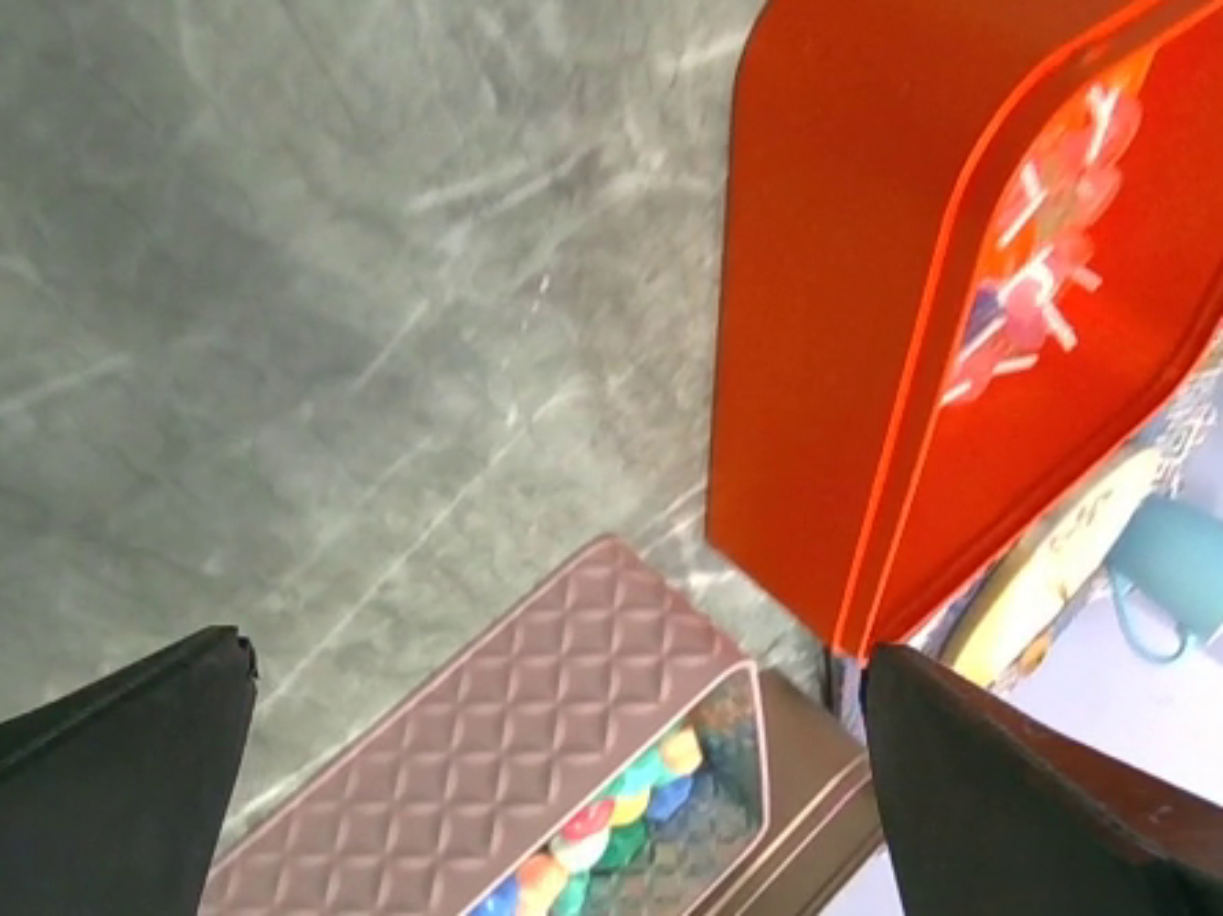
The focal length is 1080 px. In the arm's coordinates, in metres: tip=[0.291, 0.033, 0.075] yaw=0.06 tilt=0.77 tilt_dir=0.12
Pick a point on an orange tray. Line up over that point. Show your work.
Orange tray: pixel (917, 53)
Spot straight below the gripper: (290, 419)
Offset right in the image ≈ 0.111 m
Offset up in the image ≈ 0.041 m
Image right, in the arm's axes = (cos(yaw), sin(yaw)) = (cos(0.06), sin(0.06)) = (0.998, 0.060)
Image up, in the arm's axes = (-sin(yaw), cos(yaw)) = (-0.060, 0.998)
Move = offset right × image right + offset up × image up = 0.111 × (0.998, 0.060) + 0.041 × (-0.060, 0.998) = (0.108, 0.048) m
Goal = tip + move = (0.291, 0.033) + (0.108, 0.048) = (0.399, 0.081) m
Distance to move = √(0.108² + 0.048²) = 0.118 m
Lined up already (within 0.02 m)? 0.118 ≥ 0.02, so no
